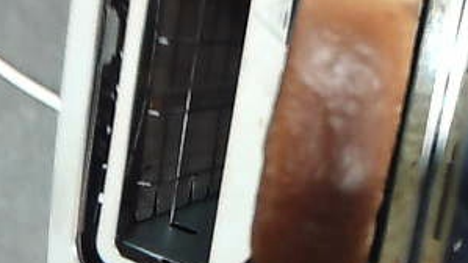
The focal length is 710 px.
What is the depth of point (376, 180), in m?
0.097
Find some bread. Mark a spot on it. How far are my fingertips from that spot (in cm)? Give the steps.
Where the fingertips would meet: pixel (304, 254), depth ≈ 13.3 cm
Bread: pixel (335, 118), depth ≈ 9.4 cm
Forward = object depth - fingertip depth = 9.4 - 13.3 = -3.9 cm
Right of the fingertips ≈ 0.4 cm
Down from the fingertips ≈ -2.6 cm
Total distance = sqrt(forward^2 + right^2 + down^2) = sqrt((-3.9)^2 + 0.4^2 + (-2.6)^2) = 4.7 cm
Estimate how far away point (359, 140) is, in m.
0.094
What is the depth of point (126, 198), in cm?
24.0
